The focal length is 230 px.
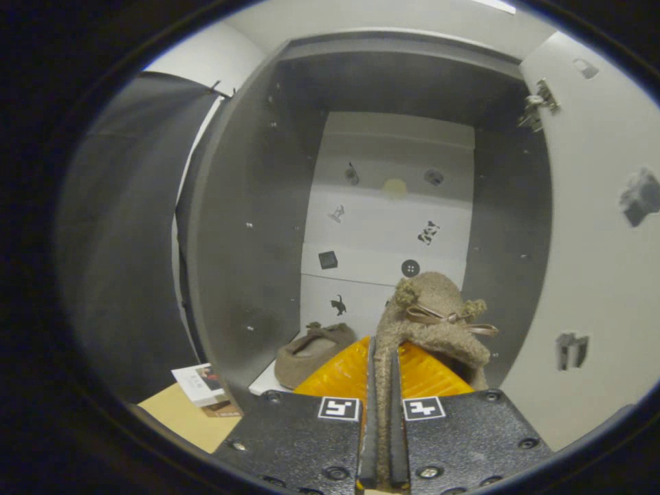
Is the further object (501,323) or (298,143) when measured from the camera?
(298,143)

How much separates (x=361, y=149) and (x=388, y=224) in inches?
8.00

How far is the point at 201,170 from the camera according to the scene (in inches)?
7.44

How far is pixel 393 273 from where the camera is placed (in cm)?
43.6

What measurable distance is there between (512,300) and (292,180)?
1.304 ft

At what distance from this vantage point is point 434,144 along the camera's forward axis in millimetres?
414

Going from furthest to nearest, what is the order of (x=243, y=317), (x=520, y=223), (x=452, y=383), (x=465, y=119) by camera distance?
(x=465, y=119) → (x=243, y=317) → (x=520, y=223) → (x=452, y=383)

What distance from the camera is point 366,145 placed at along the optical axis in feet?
1.475

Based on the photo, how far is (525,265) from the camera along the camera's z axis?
0.184 meters

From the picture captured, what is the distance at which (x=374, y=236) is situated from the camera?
17.52 inches

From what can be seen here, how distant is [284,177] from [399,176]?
236 millimetres

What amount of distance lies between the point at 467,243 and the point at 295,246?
0.347 metres

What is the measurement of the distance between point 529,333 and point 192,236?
1.161ft

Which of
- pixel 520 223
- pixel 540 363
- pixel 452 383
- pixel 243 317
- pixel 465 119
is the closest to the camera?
pixel 452 383

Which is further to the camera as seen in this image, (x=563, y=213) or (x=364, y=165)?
(x=364, y=165)

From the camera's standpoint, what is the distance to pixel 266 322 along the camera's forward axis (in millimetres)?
338

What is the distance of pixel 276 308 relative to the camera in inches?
14.79

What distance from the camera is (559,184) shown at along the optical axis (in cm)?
11.8

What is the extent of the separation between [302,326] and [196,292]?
1.097ft

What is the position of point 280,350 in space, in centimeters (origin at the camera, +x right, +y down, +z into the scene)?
(-8.0, 17.0, 29.5)

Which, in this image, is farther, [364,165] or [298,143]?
[364,165]

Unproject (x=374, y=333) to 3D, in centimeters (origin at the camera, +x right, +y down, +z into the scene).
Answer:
(8.9, 21.2, 44.6)

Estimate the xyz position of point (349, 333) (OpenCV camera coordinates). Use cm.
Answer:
(3.2, 19.0, 40.9)
